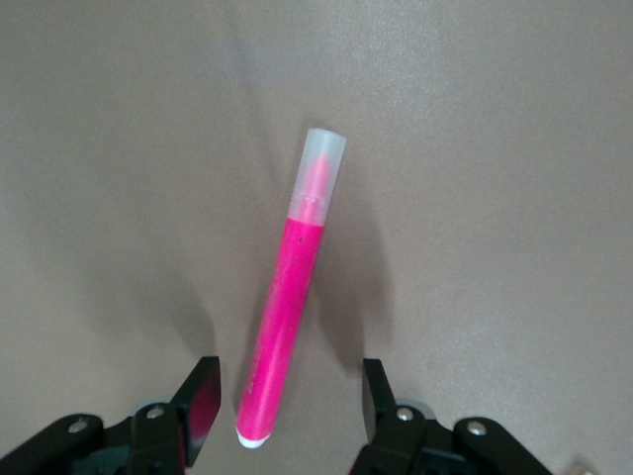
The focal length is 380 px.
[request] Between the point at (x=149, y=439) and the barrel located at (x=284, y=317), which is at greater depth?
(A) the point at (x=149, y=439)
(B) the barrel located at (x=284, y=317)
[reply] B
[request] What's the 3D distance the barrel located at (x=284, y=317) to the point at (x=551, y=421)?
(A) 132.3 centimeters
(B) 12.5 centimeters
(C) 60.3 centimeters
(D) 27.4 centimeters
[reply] B
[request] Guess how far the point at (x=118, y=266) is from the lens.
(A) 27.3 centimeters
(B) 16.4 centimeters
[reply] B
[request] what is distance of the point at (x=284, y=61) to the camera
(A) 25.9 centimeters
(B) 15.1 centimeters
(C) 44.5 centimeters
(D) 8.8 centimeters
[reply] B
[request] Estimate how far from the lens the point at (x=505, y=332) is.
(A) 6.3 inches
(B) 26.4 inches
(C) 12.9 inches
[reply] A
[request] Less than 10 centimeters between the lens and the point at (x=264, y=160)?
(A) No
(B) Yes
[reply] A
